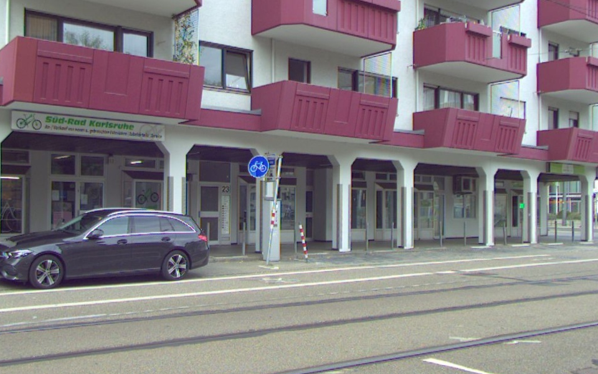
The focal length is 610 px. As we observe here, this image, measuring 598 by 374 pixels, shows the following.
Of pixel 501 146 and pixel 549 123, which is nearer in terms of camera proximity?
pixel 501 146

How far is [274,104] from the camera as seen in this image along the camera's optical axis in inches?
669

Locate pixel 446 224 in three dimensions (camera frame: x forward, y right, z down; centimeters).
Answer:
(3127, 689, 171)

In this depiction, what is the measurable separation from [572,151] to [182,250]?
20716 mm

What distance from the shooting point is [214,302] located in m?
9.03

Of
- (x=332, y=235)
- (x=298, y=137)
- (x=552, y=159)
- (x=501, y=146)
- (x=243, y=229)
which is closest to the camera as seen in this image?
(x=298, y=137)

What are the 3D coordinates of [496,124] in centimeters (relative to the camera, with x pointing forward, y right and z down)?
(2413, 702, -216)

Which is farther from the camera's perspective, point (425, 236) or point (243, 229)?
point (425, 236)

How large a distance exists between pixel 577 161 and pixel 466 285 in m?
21.5

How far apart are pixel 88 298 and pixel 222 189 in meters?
13.1

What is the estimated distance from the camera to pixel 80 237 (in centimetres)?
1145

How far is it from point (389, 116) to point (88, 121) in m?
9.71

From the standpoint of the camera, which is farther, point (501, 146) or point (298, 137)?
point (501, 146)

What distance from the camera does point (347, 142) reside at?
2078cm

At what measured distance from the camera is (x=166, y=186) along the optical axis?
16.0 metres

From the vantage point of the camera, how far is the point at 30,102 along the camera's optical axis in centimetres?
1295

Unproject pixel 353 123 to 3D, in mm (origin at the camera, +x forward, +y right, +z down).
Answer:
(18979, 1542, -1809)

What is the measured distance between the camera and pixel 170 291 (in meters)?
10.1

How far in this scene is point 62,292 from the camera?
9816 mm

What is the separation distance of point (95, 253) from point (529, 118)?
866 inches

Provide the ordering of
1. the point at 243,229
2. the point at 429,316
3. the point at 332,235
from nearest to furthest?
the point at 429,316
the point at 332,235
the point at 243,229

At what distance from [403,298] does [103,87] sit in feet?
25.7

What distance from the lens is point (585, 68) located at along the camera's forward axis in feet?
91.4
